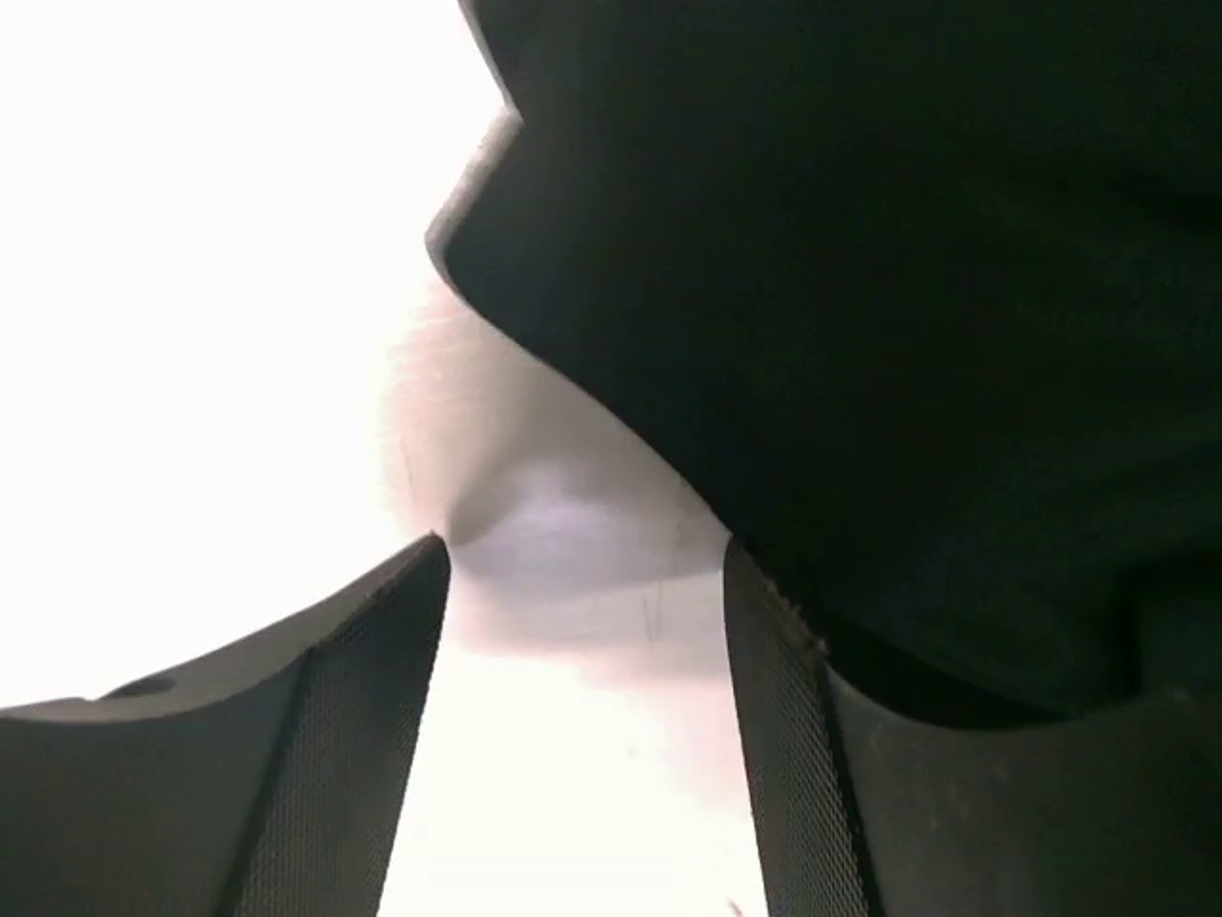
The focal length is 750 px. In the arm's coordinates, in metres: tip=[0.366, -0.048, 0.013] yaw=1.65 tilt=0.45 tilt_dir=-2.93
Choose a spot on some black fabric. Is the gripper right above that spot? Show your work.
Black fabric: pixel (860, 287)
Where the gripper would land: (583, 535)
Gap right in the image ≈ 0.047 m
Gap up in the image ≈ 0.052 m
Image right, in the arm's axes = (cos(yaw), sin(yaw)) = (cos(1.65), sin(1.65)) = (-0.079, 0.997)
Image up, in the arm's axes = (-sin(yaw), cos(yaw)) = (-0.997, -0.079)
Move = gap right × image right + gap up × image up = 0.047 × (-0.079, 0.997) + 0.052 × (-0.997, -0.079) = (-0.056, 0.043) m
Target = tip + move = (0.366, -0.048) + (-0.056, 0.043) = (0.310, -0.005) m
Distance to move = √((-0.056)² + 0.043²) = 0.071 m
Lined up (within 0.02 m)? 0.071 ≥ 0.02, so no
